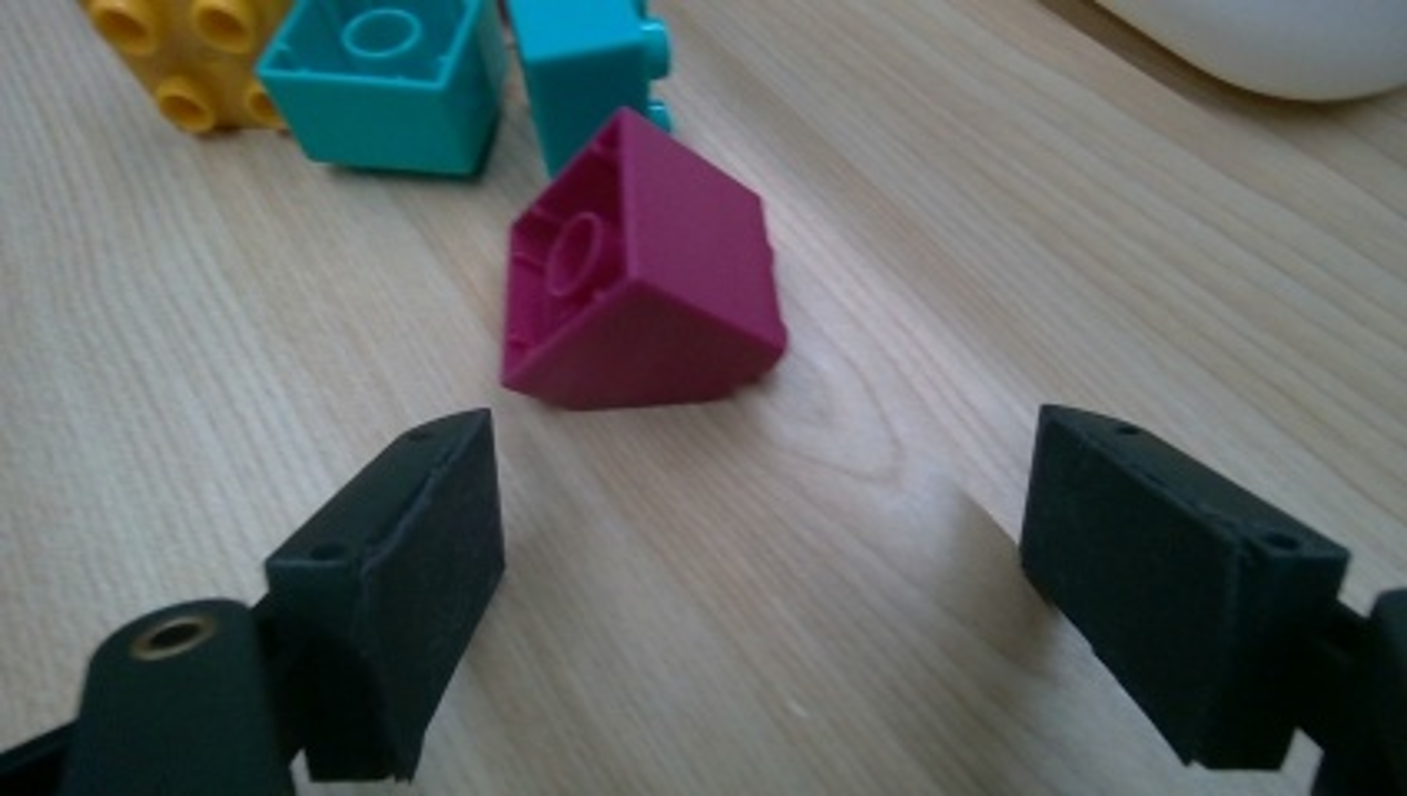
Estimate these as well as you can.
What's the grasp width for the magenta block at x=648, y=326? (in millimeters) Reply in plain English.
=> The physical width of the magenta block at x=648, y=326 comes out to 41 millimetres.
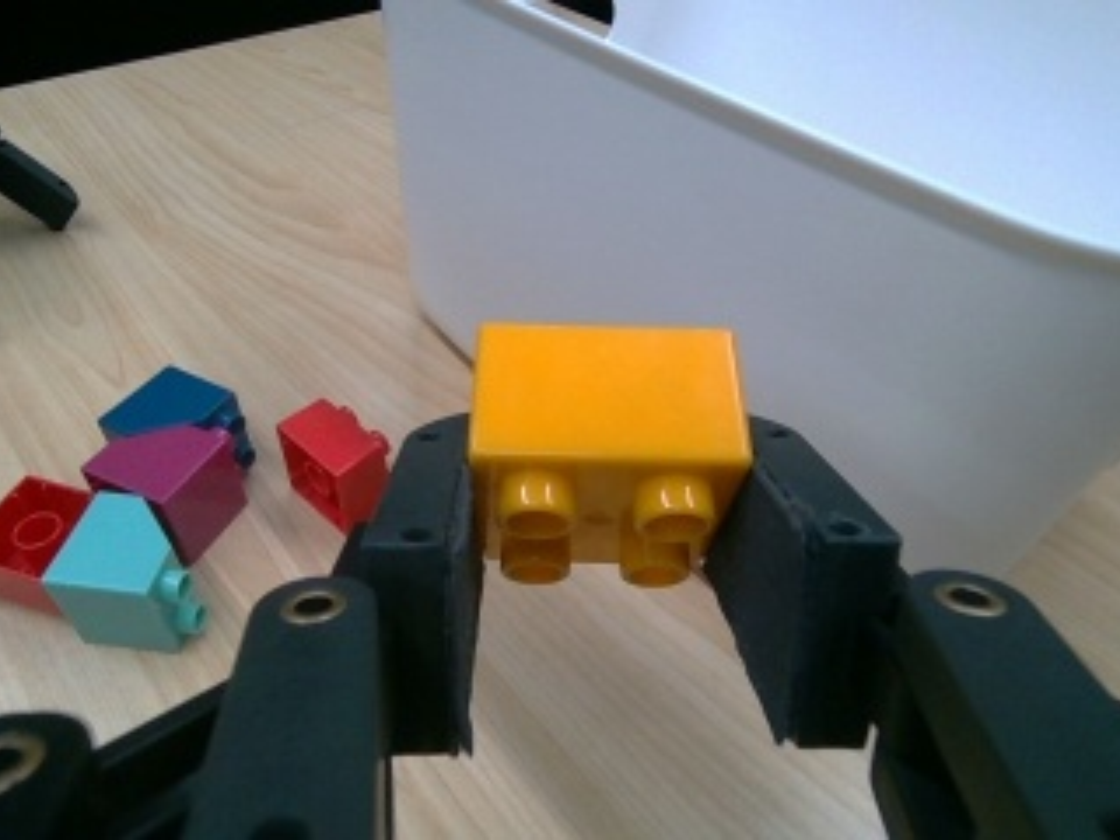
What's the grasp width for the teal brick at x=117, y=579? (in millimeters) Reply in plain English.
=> The physical width of the teal brick at x=117, y=579 comes out to 34 millimetres.
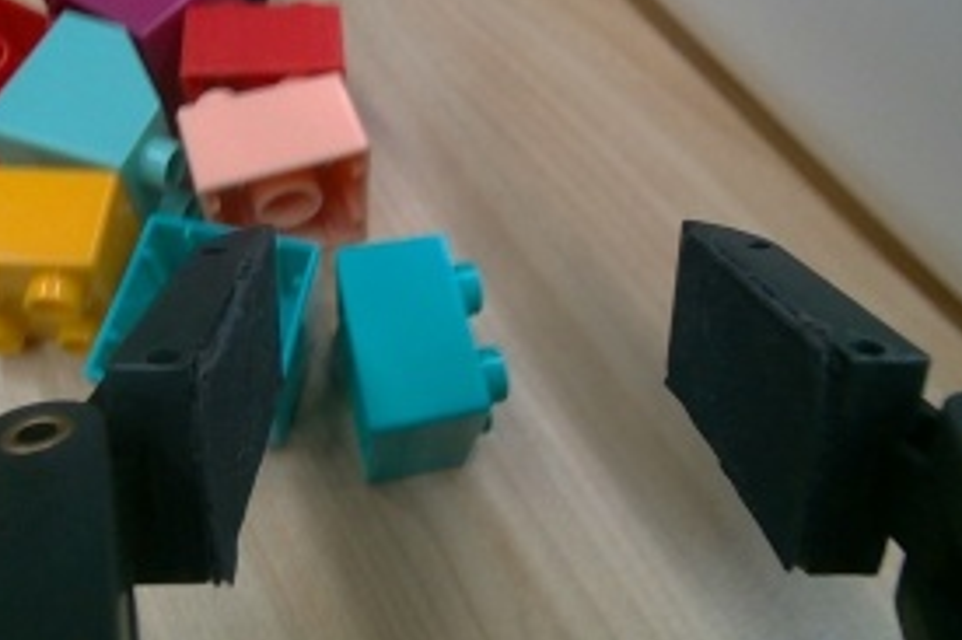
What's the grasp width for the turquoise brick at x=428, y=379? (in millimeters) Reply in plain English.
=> The physical width of the turquoise brick at x=428, y=379 comes out to 20 millimetres.
